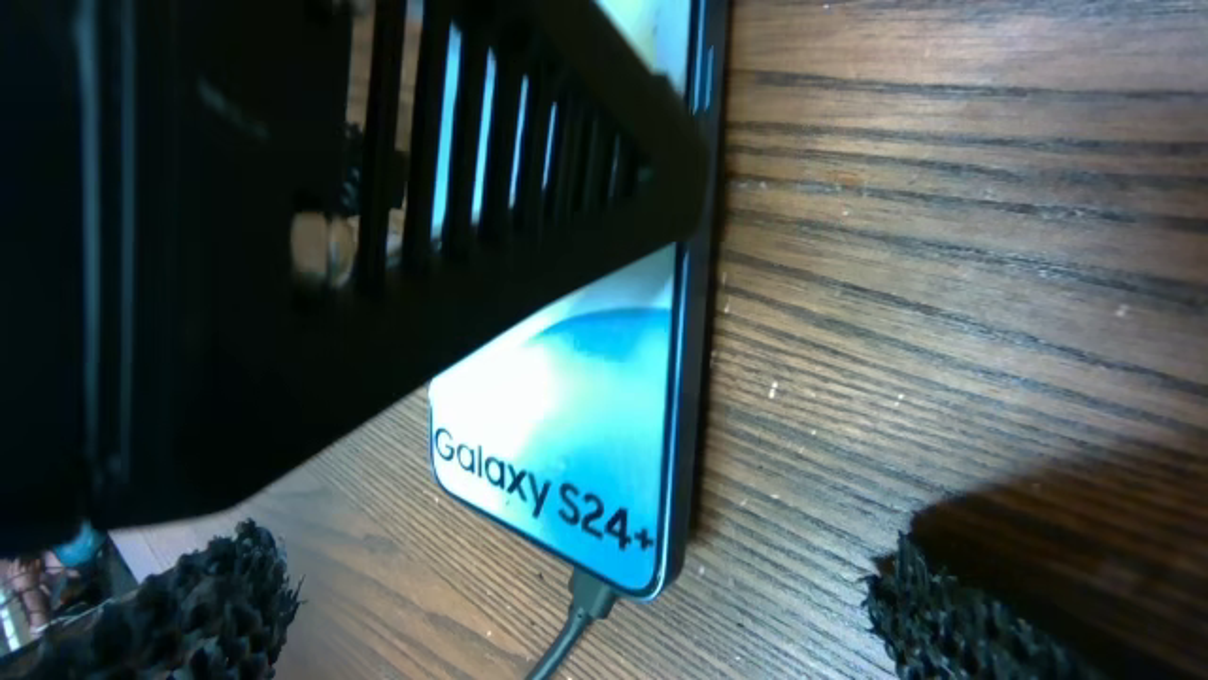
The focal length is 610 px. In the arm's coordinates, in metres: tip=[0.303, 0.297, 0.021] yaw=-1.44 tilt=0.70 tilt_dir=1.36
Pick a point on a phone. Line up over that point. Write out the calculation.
Phone: at (569, 405)
Spot straight below the gripper: (690, 496)
Error right in the picture ≈ -0.026 m
Error up in the picture ≈ 0.014 m
Picture right, in the arm's axes = (cos(yaw), sin(yaw)) = (cos(-1.44), sin(-1.44)) = (0.130, -0.991)
Picture up, in the arm's axes = (-sin(yaw), cos(yaw)) = (0.991, 0.130)
Move = error right × picture right + error up × picture up = -0.026 × (0.130, -0.991) + 0.014 × (0.991, 0.130) = (0.010, 0.028) m
Goal = tip + move = (0.303, 0.297) + (0.010, 0.028) = (0.313, 0.325) m
Length of the move = √(0.010² + 0.028²) = 0.030 m
Lined up already (within 0.02 m)? 0.030 ≥ 0.02, so no
